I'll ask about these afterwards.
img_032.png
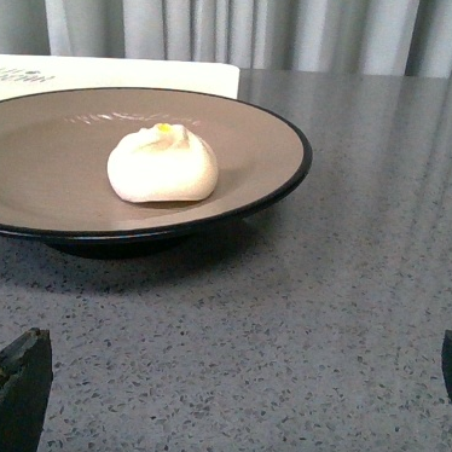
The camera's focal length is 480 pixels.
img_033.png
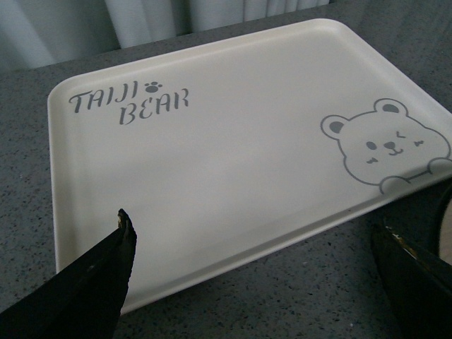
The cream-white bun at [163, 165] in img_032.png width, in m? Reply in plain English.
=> 0.042 m or so.
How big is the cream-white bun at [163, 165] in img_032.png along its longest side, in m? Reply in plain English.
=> My estimate is 0.059 m.
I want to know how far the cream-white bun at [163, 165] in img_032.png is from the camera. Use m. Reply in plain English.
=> That's 0.245 m.
